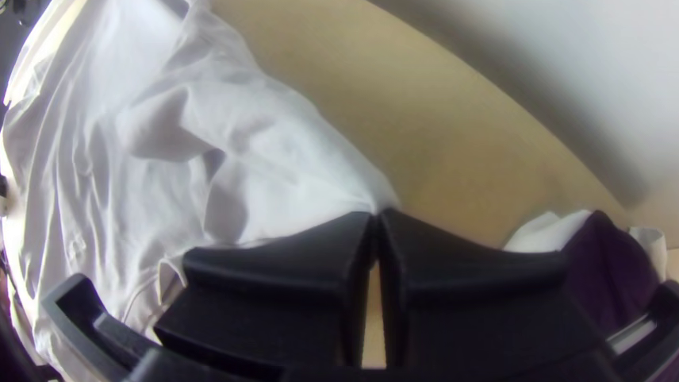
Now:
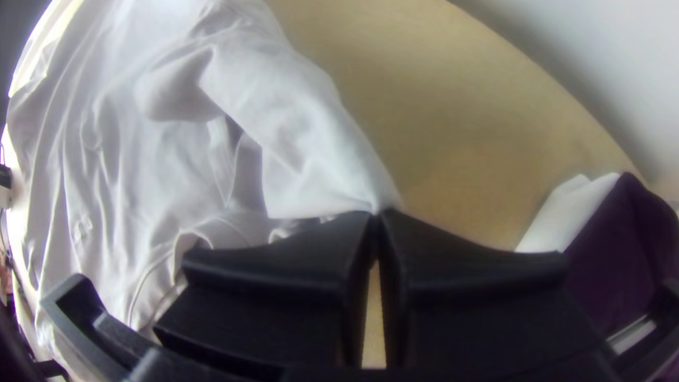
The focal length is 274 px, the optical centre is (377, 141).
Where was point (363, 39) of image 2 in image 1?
[335, 75]
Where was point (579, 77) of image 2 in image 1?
[565, 99]
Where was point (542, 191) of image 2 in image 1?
[509, 228]
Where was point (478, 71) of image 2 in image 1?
[449, 108]
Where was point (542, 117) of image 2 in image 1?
[514, 153]
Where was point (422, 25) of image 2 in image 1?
[395, 59]
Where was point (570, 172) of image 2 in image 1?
[541, 208]
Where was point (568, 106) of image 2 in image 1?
[543, 139]
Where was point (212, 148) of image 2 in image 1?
[192, 184]
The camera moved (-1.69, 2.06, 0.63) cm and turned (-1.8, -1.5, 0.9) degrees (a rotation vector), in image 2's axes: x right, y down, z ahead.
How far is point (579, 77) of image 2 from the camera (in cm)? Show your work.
Match in image 1: (565, 99)
Lens distortion: too large to triangulate
Estimated depth ≈ 35.4 cm
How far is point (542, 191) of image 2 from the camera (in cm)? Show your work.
Match in image 1: (509, 228)
Lens distortion: too large to triangulate
Estimated depth ≈ 16.8 cm
